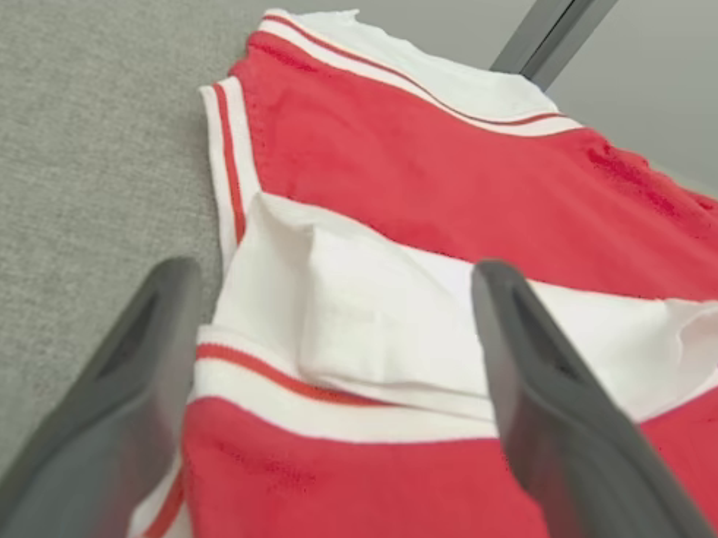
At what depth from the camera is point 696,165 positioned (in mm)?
728

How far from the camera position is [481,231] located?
0.780 feet

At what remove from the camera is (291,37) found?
0.28 metres

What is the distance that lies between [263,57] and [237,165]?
74 mm

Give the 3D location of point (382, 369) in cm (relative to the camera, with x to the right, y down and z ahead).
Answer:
(0.6, 2.3, 16.3)

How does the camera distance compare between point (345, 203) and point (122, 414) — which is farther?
point (345, 203)

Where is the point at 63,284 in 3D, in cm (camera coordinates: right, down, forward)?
(-6.7, 0.4, 16.4)

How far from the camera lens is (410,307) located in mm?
173

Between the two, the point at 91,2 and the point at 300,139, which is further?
the point at 91,2

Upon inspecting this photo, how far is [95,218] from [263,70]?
0.09 meters

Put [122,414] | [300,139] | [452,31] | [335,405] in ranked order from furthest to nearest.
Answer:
[452,31] > [300,139] > [335,405] > [122,414]

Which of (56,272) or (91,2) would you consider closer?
(56,272)

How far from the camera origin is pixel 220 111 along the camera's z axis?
210mm

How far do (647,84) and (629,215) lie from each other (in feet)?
1.43

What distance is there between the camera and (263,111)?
0.744 feet

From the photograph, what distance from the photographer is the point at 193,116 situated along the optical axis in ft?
0.75

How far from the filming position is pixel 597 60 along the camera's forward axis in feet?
2.12

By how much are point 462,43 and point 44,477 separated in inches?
24.20

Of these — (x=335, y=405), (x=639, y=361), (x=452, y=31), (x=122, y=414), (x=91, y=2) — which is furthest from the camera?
(x=452, y=31)

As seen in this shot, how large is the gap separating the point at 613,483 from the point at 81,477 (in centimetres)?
5.2

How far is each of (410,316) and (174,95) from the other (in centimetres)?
11.5

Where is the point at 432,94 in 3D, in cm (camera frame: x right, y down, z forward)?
(3.1, -7.3, 29.7)

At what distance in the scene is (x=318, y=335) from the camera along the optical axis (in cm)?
16.1
